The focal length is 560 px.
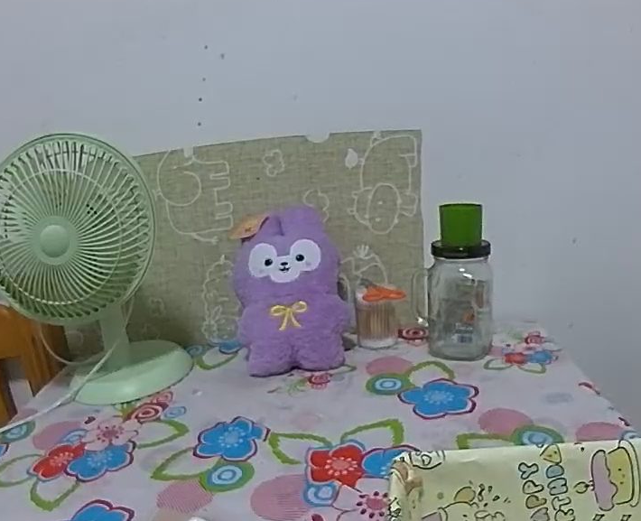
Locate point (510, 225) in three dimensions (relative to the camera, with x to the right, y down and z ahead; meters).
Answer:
(0.267, -0.056, 0.763)

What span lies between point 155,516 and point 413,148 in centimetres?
56.9

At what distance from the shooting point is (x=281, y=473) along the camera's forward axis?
45.4 centimetres

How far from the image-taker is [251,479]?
449 millimetres

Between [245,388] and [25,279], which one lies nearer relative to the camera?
[25,279]

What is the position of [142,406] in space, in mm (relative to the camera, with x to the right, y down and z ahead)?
(-215, 163, 619)

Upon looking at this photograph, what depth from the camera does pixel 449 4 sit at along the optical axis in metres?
0.71

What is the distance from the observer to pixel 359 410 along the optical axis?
1.822 feet

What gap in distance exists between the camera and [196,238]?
0.79 m

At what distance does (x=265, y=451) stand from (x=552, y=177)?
547 mm

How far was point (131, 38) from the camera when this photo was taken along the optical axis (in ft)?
2.40

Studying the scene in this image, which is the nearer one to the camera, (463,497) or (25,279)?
(463,497)

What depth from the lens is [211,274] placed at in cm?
79.9

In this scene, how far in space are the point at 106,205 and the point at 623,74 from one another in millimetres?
706

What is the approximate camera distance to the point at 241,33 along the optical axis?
72.9 cm

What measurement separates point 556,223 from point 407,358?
304mm

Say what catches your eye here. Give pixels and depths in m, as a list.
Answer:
- yellow box (606, 479): 0.269 m

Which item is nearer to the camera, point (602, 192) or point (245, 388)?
point (245, 388)
